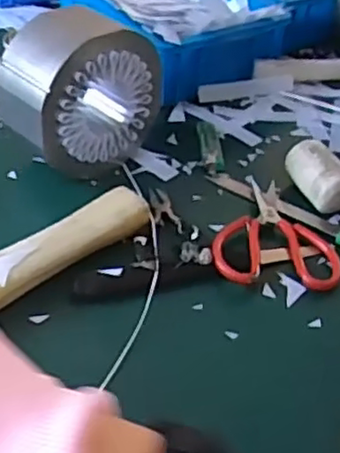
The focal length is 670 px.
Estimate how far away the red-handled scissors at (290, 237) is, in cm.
63.2
